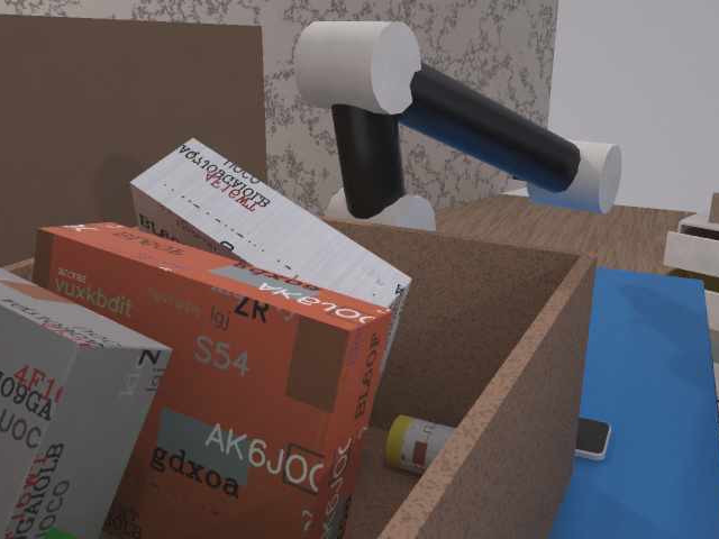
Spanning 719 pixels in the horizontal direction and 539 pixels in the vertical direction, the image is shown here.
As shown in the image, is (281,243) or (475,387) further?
(475,387)

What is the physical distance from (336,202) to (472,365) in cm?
25.8

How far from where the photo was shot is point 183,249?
1.466 ft

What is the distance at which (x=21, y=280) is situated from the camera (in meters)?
0.387

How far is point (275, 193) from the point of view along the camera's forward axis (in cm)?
51.0

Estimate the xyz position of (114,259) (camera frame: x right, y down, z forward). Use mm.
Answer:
(-139, -5, 408)

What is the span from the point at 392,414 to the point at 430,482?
442 mm

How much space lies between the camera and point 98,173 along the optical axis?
1.068 metres

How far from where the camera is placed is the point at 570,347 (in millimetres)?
526

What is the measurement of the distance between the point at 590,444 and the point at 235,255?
1.395 ft

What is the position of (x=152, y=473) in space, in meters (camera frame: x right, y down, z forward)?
(-0.120, 0.118, 0.416)

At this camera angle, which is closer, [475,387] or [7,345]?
[7,345]

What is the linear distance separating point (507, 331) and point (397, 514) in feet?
1.287

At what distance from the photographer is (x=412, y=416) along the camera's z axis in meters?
0.710

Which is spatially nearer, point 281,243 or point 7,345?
point 7,345

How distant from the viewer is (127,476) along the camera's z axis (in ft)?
1.391

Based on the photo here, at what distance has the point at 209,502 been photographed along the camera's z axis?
401mm

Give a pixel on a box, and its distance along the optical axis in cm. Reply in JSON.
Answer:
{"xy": [228, 385], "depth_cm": 38.6}
